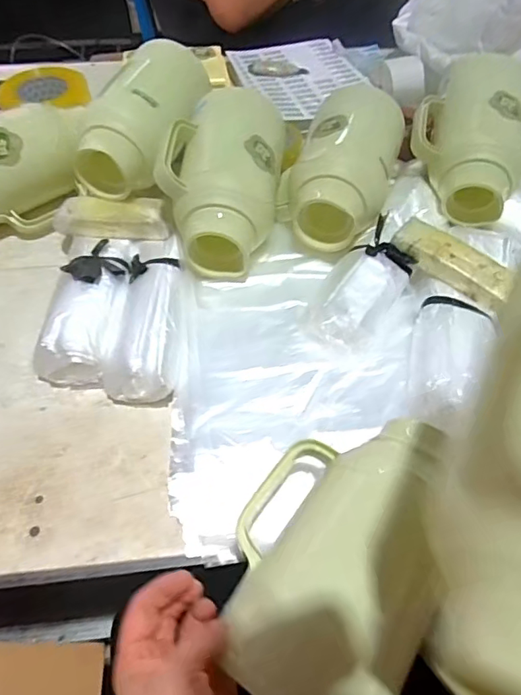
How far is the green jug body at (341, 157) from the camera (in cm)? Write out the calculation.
Edge pixels: (386, 93), (303, 245)
True size ≈ 24.2 cm
Size in pixels = √((386 − 303)² + (245 − 93)²) = 173 px
Focal length ≈ 520 px
Distance = focal length × true size / size in pixels = 520 × 24.2 / 173 = 72.7 cm
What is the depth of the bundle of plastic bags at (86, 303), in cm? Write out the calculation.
Edge pixels: (104, 240), (62, 387)
True size ≈ 18.9 cm
Size in pixels = √((104 − 62)² + (387 − 240)²) = 153 px
Distance = focal length × true size / size in pixels = 520 × 18.9 / 153 = 64.2 cm
